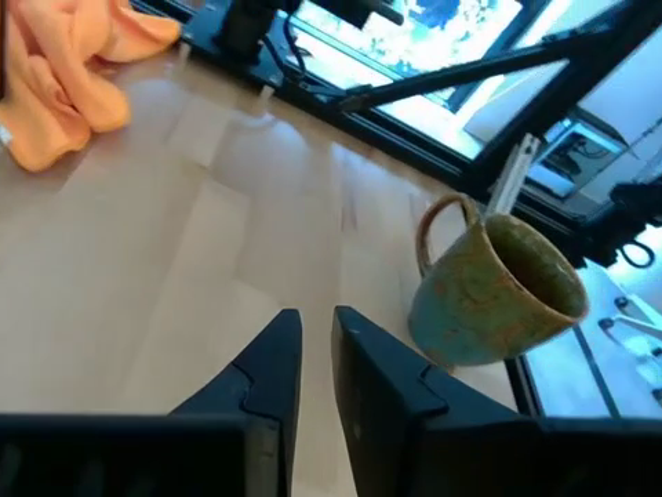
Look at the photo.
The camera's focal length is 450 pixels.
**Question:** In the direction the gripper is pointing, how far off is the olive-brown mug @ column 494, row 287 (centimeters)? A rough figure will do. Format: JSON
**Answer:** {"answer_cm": 19}

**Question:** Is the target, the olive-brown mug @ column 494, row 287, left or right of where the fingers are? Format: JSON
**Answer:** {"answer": "right"}

